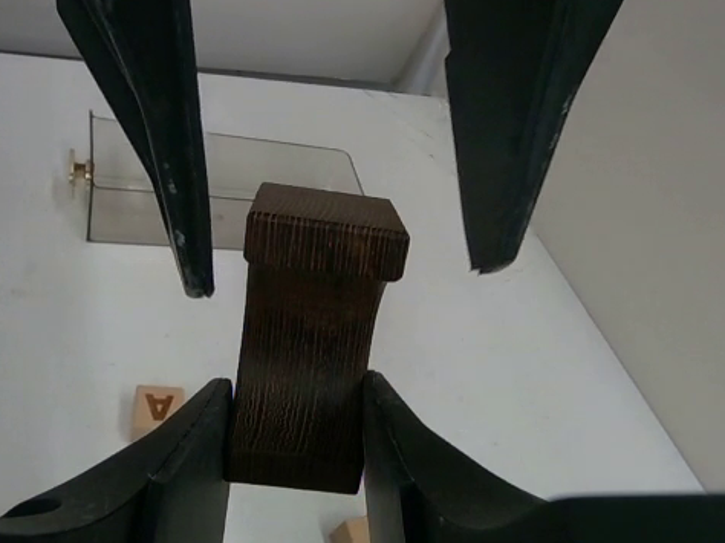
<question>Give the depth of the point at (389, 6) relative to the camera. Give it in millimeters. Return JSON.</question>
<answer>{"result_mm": 797}</answer>
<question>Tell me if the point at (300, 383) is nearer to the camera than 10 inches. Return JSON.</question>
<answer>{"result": true}</answer>
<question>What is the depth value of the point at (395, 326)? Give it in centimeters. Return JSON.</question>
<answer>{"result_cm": 52.7}</answer>
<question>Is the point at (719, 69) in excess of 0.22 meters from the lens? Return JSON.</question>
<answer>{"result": true}</answer>
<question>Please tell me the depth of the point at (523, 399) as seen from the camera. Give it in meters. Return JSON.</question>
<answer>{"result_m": 0.531}</answer>
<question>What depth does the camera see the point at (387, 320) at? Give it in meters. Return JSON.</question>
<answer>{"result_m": 0.529}</answer>
